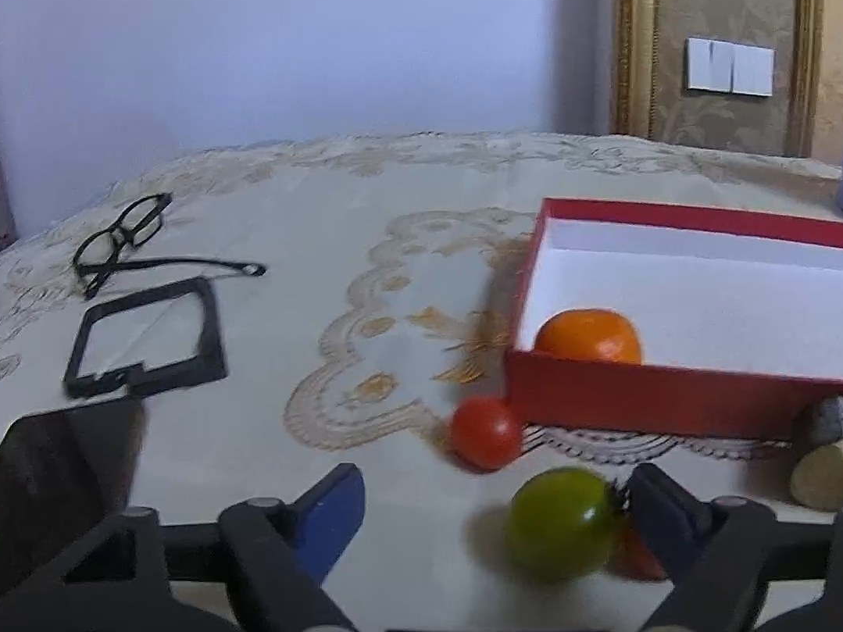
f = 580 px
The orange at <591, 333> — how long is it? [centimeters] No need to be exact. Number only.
4

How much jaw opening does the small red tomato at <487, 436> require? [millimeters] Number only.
26

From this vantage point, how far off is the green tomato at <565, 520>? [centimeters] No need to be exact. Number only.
15

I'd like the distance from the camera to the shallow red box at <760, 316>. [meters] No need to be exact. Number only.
0.31

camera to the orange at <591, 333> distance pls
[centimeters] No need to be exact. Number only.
23

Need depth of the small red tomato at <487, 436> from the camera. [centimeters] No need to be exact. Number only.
20

